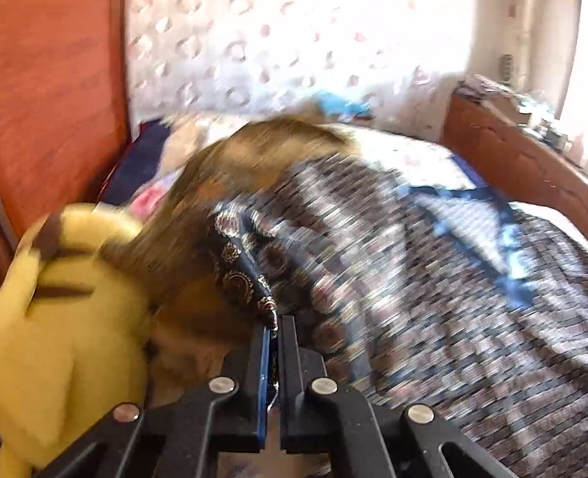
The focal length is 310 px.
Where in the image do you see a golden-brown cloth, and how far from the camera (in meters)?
(229, 153), 0.312 meters

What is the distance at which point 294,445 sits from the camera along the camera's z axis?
0.063 m

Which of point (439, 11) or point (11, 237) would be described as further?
point (439, 11)

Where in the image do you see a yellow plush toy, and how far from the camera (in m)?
(59,314), 0.270 m

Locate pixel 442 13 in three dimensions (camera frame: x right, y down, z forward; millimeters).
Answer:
(1065, -1576, 1542)

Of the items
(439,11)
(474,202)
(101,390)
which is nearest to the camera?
(101,390)

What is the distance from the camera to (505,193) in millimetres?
1542

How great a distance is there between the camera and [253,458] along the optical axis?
14.3cm

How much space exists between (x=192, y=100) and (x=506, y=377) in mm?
2101

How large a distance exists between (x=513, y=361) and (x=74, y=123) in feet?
3.239

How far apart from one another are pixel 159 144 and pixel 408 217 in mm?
864

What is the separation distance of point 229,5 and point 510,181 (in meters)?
1.992

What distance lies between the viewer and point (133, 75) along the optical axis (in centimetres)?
162.4

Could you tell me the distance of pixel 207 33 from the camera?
154.9 centimetres

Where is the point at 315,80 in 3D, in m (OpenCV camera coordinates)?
(0.150, -1.050, 1.850)

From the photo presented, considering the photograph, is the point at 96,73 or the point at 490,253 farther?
the point at 96,73

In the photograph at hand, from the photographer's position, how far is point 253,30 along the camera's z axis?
1587 millimetres

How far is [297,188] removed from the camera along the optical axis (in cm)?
25.7

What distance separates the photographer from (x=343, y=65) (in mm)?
1806

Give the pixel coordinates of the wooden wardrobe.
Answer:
(29, 63)
